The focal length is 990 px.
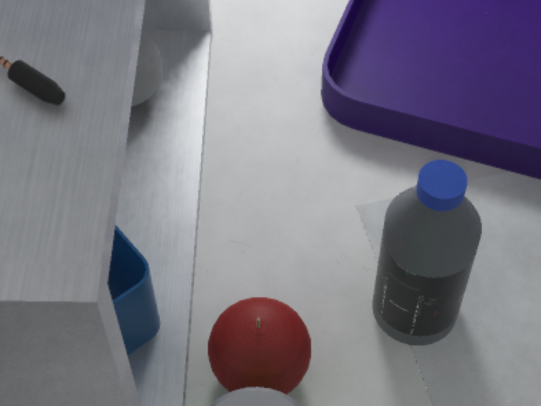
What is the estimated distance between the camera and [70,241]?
0.381 m

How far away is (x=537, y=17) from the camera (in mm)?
909

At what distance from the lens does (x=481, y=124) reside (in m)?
0.837

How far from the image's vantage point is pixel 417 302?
67.2 cm

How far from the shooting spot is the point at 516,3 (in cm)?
92.0

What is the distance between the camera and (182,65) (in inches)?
33.96

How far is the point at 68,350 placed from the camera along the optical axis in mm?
398

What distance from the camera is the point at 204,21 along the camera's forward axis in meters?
0.878

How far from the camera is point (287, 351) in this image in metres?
0.657
